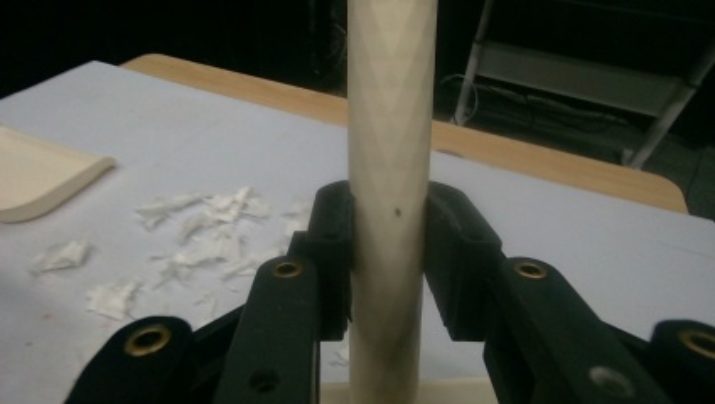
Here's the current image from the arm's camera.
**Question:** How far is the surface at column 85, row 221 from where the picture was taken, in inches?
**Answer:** 12.5 in

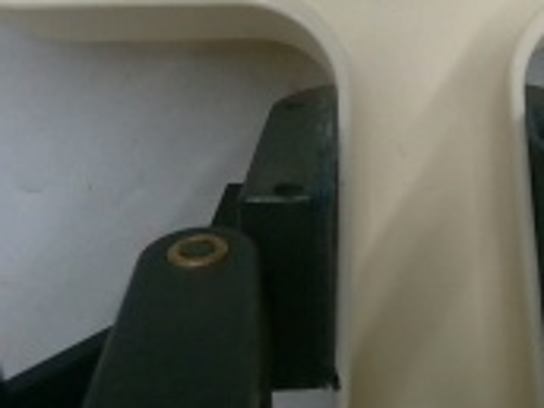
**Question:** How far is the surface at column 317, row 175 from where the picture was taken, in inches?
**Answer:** 2.9 in

